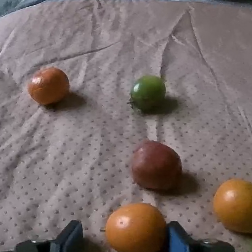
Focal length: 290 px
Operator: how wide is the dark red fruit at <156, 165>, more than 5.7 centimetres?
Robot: no
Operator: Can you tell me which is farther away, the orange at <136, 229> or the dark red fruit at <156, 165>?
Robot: the dark red fruit
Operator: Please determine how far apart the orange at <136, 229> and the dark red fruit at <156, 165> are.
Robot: 5.1 centimetres
